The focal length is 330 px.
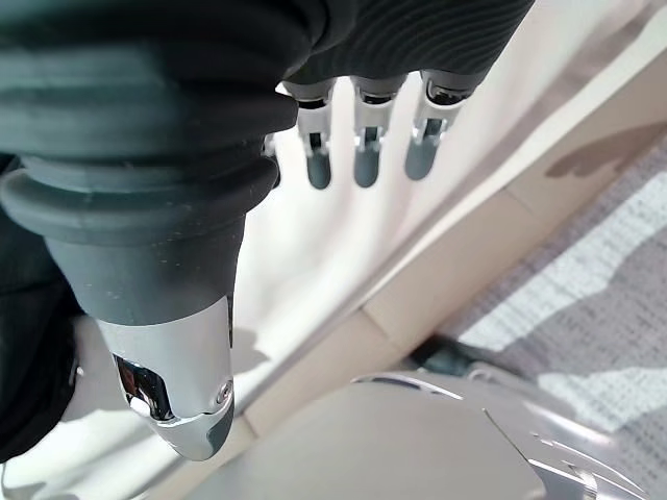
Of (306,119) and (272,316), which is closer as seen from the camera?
(306,119)

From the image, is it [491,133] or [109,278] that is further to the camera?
[491,133]

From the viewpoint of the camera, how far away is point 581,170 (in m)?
0.355

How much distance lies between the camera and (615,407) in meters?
0.421

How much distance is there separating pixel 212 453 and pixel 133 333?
0.053 m

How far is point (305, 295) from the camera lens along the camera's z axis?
31.0 cm

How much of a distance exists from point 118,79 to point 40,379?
1.050ft

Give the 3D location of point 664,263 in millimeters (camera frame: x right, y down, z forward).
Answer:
(467, -4, 438)

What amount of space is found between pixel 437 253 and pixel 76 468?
0.443m

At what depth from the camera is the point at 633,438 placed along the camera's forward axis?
407 mm

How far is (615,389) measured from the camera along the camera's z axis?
42.5 centimetres

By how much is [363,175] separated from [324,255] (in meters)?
0.123

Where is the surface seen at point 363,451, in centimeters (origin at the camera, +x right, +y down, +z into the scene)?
(2.7, 10.9, 19.3)

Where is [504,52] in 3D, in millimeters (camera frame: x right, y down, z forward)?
(150, -171, 264)

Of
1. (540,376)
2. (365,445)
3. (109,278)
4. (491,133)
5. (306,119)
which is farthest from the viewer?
(540,376)

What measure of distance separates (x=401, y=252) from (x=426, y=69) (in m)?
0.250

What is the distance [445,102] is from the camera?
128 millimetres

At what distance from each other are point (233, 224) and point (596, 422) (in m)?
0.562

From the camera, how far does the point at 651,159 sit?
466mm

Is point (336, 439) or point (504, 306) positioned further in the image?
point (504, 306)

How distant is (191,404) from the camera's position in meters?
0.086

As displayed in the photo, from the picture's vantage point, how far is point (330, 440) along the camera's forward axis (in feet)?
0.668

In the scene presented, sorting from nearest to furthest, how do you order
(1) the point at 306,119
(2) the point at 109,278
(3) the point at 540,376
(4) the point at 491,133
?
(2) the point at 109,278 < (1) the point at 306,119 < (4) the point at 491,133 < (3) the point at 540,376
